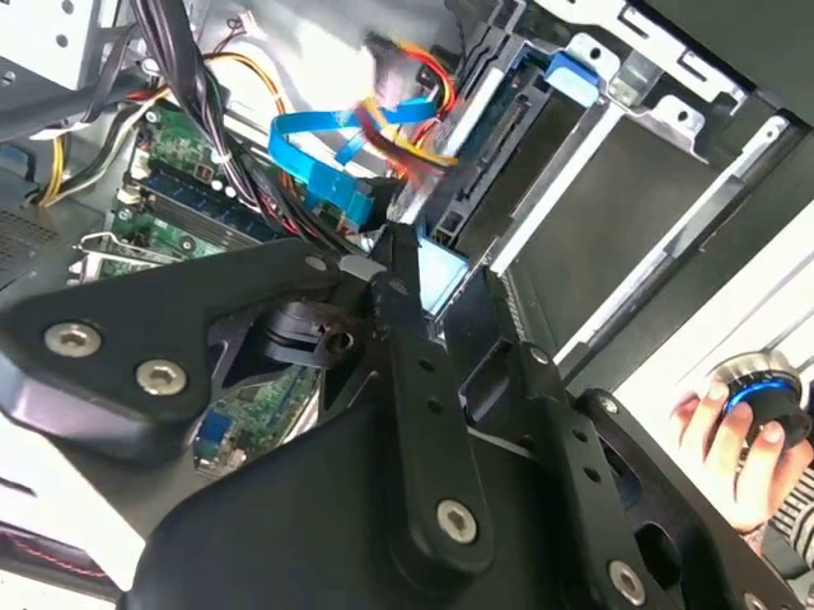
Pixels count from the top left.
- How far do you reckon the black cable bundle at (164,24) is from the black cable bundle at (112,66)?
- 0.058 m
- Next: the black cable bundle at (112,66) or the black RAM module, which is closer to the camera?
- the black cable bundle
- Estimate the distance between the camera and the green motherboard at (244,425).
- 0.435 m
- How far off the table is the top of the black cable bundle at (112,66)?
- 0.086 m
